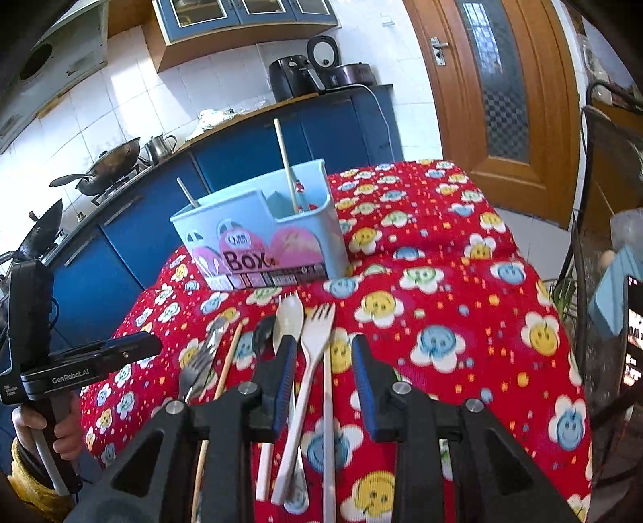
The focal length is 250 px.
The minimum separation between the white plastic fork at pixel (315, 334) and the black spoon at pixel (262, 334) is 3 cm.
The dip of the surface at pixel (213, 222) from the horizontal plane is 86 deg.
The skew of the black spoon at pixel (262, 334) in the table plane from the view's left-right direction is 69 deg.
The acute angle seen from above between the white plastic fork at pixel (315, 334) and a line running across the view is 76 deg.
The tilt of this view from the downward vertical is 55 deg.
